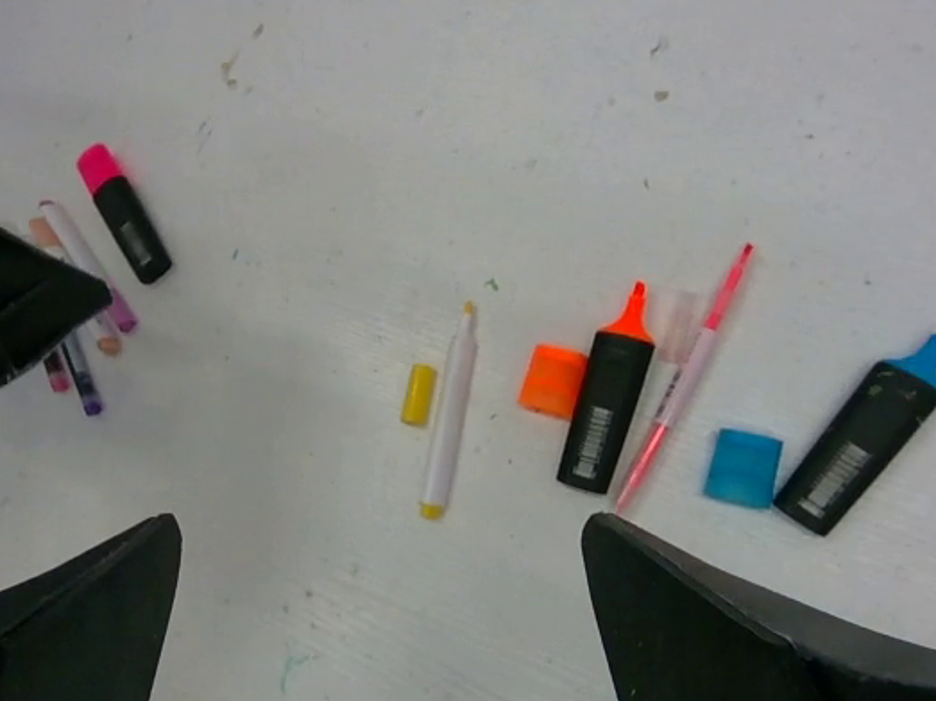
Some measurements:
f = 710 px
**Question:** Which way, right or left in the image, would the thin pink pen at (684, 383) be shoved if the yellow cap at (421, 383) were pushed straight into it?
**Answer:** Right.

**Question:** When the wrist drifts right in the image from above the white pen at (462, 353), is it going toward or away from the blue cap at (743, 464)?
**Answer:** Toward.

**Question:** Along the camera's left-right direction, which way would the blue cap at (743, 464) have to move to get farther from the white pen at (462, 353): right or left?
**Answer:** Right.

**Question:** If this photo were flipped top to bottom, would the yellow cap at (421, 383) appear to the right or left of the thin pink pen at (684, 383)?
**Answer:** Left.

